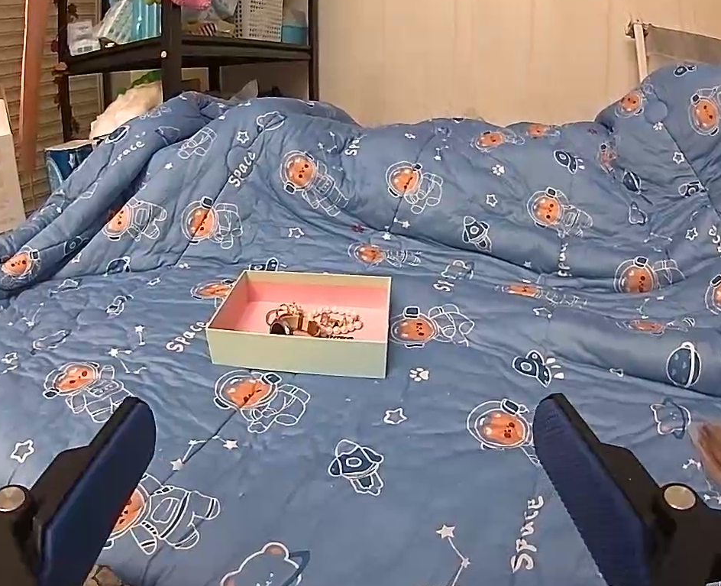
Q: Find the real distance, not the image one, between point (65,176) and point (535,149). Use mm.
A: ~964 mm
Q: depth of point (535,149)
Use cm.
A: ~80.4 cm
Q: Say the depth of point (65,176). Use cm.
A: ~84.6 cm
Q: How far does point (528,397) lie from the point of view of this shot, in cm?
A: ~46.5 cm
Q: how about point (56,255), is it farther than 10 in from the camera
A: yes
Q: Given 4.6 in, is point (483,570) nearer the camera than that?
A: no
